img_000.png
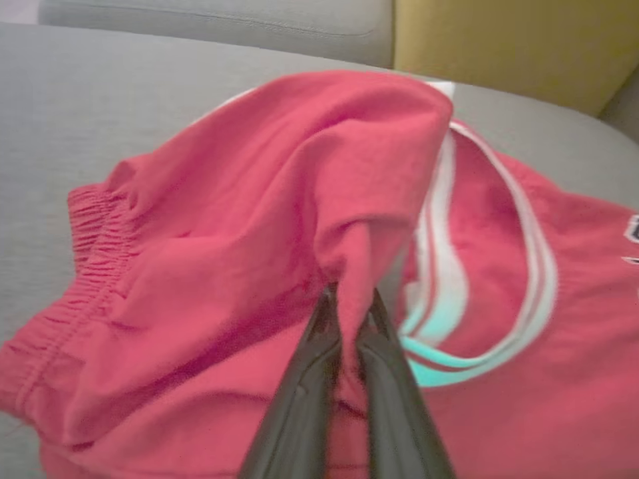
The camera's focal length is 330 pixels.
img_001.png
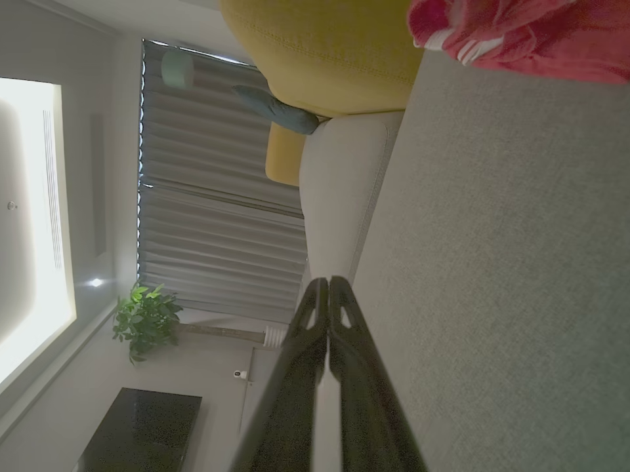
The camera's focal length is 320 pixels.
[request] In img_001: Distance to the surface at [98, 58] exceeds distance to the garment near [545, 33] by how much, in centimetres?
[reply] 299.2 centimetres
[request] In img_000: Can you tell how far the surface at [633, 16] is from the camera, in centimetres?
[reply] 34.9 centimetres
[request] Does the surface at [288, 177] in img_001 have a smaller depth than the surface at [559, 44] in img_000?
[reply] no
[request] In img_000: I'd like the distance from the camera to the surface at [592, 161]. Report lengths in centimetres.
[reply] 32.1 centimetres
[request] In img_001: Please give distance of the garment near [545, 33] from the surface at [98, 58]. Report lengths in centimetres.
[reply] 399.8 centimetres
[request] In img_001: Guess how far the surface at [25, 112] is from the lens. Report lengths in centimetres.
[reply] 239.2 centimetres
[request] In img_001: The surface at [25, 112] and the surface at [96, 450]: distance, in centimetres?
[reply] 253.3 centimetres
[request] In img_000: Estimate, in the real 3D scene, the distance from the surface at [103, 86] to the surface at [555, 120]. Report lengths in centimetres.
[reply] 45.7 centimetres
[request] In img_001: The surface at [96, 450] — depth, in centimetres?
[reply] 228.4 centimetres
